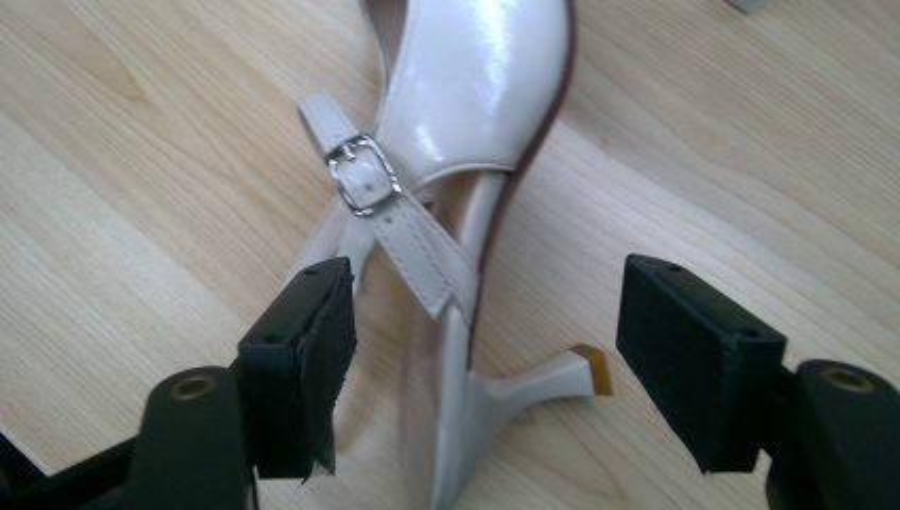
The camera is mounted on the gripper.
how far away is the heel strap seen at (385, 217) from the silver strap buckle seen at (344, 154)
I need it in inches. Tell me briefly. Roughly 0.6 inches in a straight line.
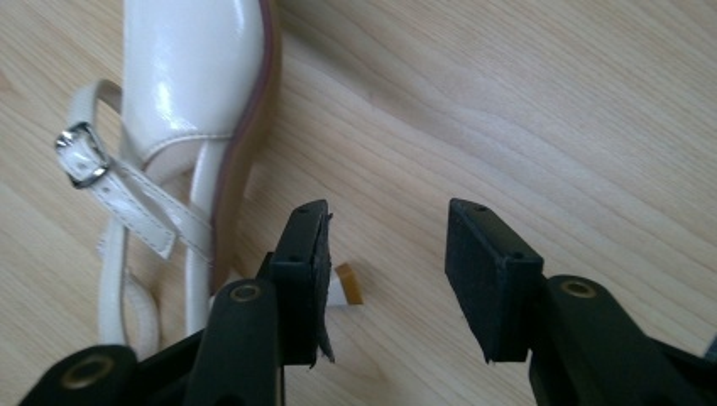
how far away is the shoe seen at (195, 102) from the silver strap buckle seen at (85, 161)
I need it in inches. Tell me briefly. Roughly 1.3 inches in a straight line.
